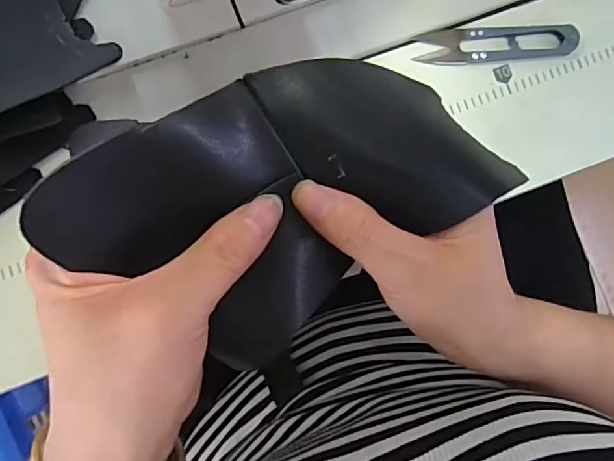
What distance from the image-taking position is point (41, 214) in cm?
18.0

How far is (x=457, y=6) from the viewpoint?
1.010ft

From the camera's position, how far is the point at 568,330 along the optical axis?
0.247m

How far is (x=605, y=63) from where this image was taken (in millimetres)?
308

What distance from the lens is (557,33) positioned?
30.5cm

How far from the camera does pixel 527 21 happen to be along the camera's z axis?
308mm

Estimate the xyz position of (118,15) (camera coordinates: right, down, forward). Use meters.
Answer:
(-0.108, -0.125, 0.304)

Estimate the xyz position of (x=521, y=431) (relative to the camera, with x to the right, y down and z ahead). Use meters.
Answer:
(0.081, 0.075, 0.197)

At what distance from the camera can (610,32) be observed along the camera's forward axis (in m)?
0.308

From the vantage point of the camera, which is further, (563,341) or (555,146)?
(555,146)

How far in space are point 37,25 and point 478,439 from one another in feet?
1.007

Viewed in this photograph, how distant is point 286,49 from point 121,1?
97 millimetres

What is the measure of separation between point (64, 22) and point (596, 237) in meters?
1.045

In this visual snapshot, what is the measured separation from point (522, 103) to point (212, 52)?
197 mm

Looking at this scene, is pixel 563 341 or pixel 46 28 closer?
pixel 563 341

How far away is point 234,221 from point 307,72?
0.076 m

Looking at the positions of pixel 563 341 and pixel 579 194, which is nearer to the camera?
pixel 563 341

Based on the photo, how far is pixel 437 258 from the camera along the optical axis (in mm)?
208

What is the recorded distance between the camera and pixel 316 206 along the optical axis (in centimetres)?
20.9

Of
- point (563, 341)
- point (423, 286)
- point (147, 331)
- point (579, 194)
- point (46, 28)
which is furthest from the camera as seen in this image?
point (579, 194)

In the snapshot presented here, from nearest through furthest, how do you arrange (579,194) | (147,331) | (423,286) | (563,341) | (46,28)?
(147,331) < (423,286) < (563,341) < (46,28) < (579,194)

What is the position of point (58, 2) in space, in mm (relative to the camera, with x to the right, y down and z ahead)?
(-140, -130, 301)

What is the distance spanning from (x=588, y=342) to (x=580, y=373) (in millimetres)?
18
